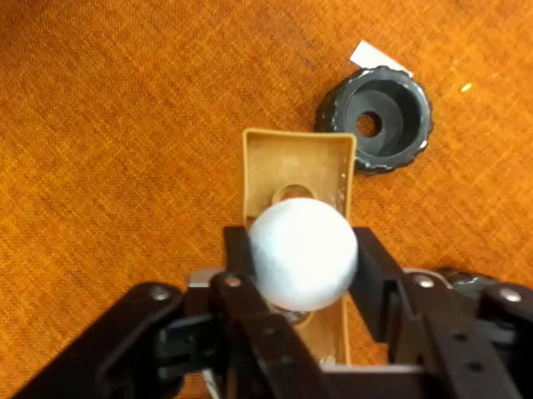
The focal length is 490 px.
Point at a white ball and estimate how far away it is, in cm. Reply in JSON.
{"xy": [300, 233], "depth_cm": 15.2}
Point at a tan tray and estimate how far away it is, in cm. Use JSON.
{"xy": [300, 163], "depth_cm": 19.1}
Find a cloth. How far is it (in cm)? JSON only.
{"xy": [19, 116], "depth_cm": 29.4}
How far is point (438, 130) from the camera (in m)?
0.303
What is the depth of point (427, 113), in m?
0.275
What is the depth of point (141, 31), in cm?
29.8
